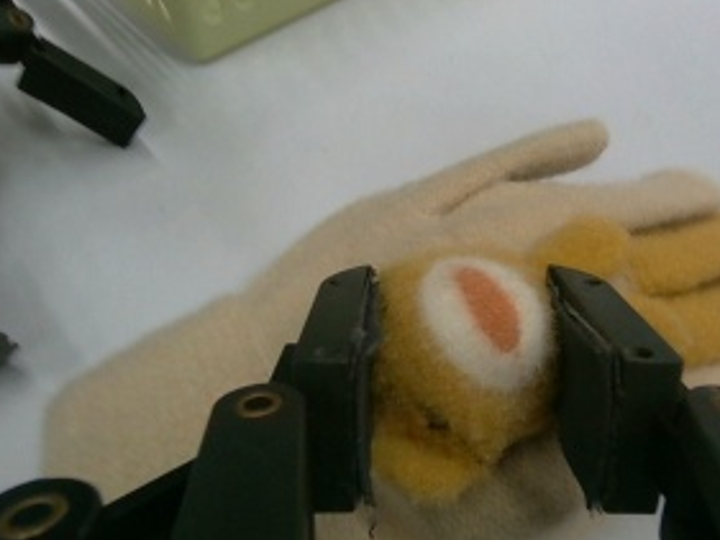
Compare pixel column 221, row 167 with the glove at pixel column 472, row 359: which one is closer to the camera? The glove at pixel column 472, row 359 is closest.
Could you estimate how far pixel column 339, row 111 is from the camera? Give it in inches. Roughly 8.9 inches from the viewpoint.
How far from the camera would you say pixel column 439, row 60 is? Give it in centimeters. Its depth is about 23.8 centimeters.
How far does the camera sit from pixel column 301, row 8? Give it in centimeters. I'd estimate 25.5 centimeters.
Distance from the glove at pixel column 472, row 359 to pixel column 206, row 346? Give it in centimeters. My estimate is 8.8 centimeters.
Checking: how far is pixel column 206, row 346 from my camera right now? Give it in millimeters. Looks like 154 millimeters.
